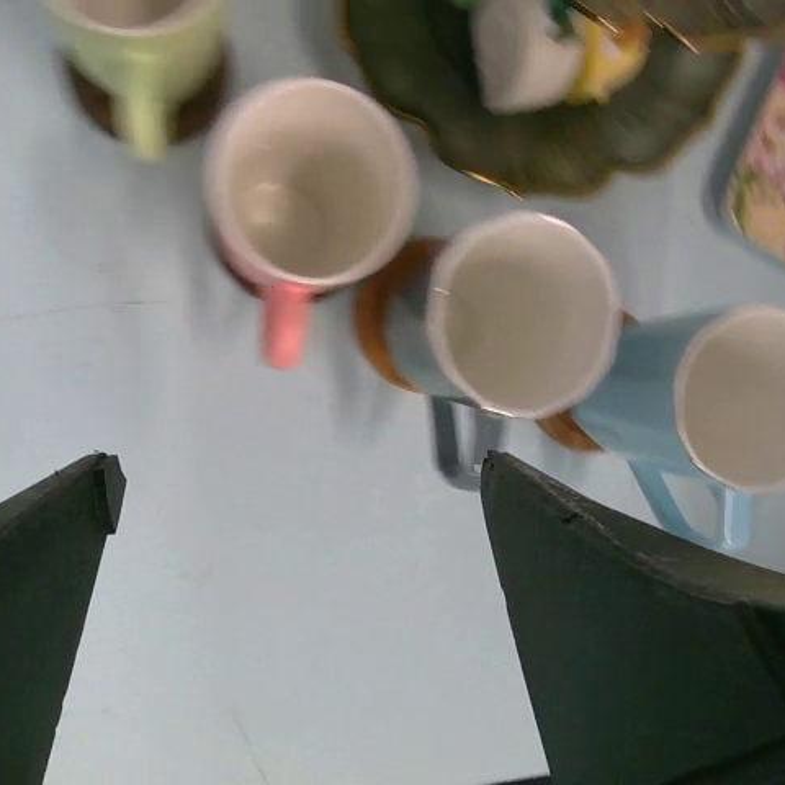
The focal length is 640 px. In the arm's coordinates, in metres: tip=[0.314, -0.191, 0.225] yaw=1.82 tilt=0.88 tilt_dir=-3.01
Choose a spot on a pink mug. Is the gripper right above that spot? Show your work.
Pink mug: pixel (309, 175)
Spot straight below the gripper: (245, 424)
Error right in the image ≈ 0.033 m
Error up in the image ≈ 0.134 m
Image right, in the arm's axes = (cos(yaw), sin(yaw)) = (cos(1.82), sin(1.82)) = (-0.247, 0.969)
Image up, in the arm's axes = (-sin(yaw), cos(yaw)) = (-0.969, -0.247)
Move = error right × image right + error up × image up = 0.033 × (-0.247, 0.969) + 0.134 × (-0.969, -0.247) = (-0.138, -0.001) m
Goal = tip + move = (0.314, -0.191) + (-0.138, -0.001) = (0.176, -0.192) m
Distance to move = √((-0.138)² + (-0.001)²) = 0.138 m
Lined up (within 0.02 m)? 0.138 ≥ 0.02, so no
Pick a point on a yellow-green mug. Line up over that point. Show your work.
Yellow-green mug: pixel (151, 53)
Spot straight below the gripper: (245, 424)
Error right in the image ≈ -0.043 m
Error up in the image ≈ 0.158 m
Image right, in the arm's axes = (cos(yaw), sin(yaw)) = (cos(1.82), sin(1.82)) = (-0.247, 0.969)
Image up, in the arm's axes = (-sin(yaw), cos(yaw)) = (-0.969, -0.247)
Move = error right × image right + error up × image up = -0.043 × (-0.247, 0.969) + 0.158 × (-0.969, -0.247) = (-0.142, -0.081) m
Goal = tip + move = (0.314, -0.191) + (-0.142, -0.081) = (0.172, -0.272) m
Distance to move = √((-0.142)² + (-0.081)²) = 0.163 m
Lined up before moving (within 0.02 m)? 0.163 ≥ 0.02, so no
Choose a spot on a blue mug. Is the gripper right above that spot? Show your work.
Blue mug: pixel (710, 396)
Spot straight below the gripper: (245, 424)
Error right in the image ≈ 0.226 m
Error up in the image ≈ 0.016 m
Image right, in the arm's axes = (cos(yaw), sin(yaw)) = (cos(1.82), sin(1.82)) = (-0.247, 0.969)
Image up, in the arm's axes = (-sin(yaw), cos(yaw)) = (-0.969, -0.247)
Move = error right × image right + error up × image up = 0.226 × (-0.247, 0.969) + 0.016 × (-0.969, -0.247) = (-0.071, 0.215) m
Goal = tip + move = (0.314, -0.191) + (-0.071, 0.215) = (0.243, 0.024) m
Distance to move = √((-0.071)² + 0.215²) = 0.226 m
Lined up (within 0.02 m)? 0.226 ≥ 0.02, so no
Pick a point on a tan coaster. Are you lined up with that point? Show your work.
Tan coaster: pixel (568, 429)
Spot straight below the gripper: (245, 424)
Error right in the image ≈ 0.197 m
Error up in the image ≈ -0.005 m
Image right, in the arm's axes = (cos(yaw), sin(yaw)) = (cos(1.82), sin(1.82)) = (-0.247, 0.969)
Image up, in the arm's axes = (-sin(yaw), cos(yaw)) = (-0.969, -0.247)
Move = error right × image right + error up × image up = 0.197 × (-0.247, 0.969) + (-0.005) × (-0.969, -0.247) = (-0.044, 0.192) m
Goal = tip + move = (0.314, -0.191) + (-0.044, 0.192) = (0.270, 0.001) m
Distance to move = √((-0.044)² + 0.192²) = 0.197 m
Lined up (within 0.02 m)? 0.197 ≥ 0.02, so no
